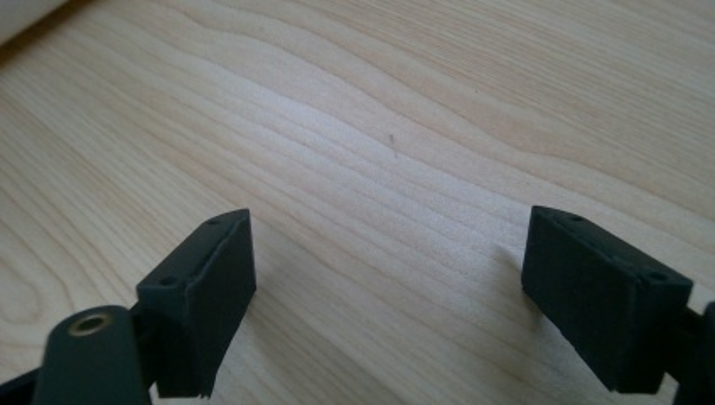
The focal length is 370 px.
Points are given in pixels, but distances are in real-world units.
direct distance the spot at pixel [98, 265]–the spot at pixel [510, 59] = 16.0 centimetres
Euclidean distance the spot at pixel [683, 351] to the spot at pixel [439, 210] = 6.7 centimetres
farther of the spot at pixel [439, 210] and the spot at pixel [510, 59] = the spot at pixel [510, 59]
